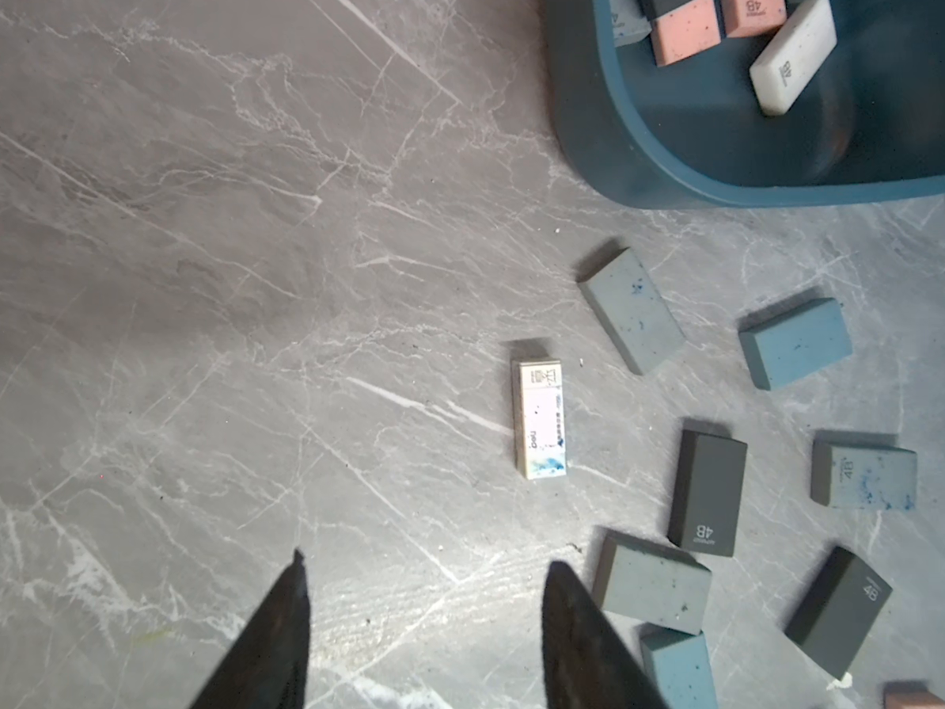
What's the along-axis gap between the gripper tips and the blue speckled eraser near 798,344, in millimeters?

Around 133 millimeters forward.

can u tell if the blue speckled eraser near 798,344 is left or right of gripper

Pretty sure it's right.

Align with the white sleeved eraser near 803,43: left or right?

Right, no doubt.

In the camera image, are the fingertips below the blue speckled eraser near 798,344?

Yes.

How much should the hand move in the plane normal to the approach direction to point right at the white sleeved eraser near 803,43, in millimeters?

Shift 158 millimeters right and 74 millimeters up.

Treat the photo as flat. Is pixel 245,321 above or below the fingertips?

Pixel 245,321 appears above the fingertips in the photo.

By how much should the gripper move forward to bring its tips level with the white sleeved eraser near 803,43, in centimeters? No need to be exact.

That'd be 18 centimeters.

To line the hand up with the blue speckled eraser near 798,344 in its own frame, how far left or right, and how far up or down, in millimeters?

It's 159 millimeters right and 35 millimeters down.

